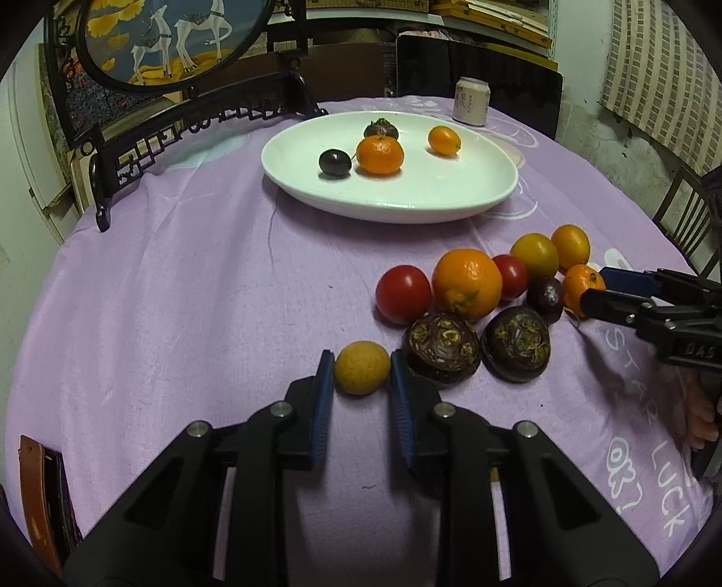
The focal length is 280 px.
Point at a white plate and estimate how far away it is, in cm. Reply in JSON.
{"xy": [384, 211], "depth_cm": 17.2}
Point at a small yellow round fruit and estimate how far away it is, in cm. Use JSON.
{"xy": [362, 368], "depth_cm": 11.4}
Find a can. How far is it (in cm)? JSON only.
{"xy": [472, 100], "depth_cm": 38.2}
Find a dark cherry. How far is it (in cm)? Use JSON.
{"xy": [334, 163], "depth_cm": 23.5}
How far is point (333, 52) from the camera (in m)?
0.790
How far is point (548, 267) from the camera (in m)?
0.153
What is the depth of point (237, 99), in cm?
33.3
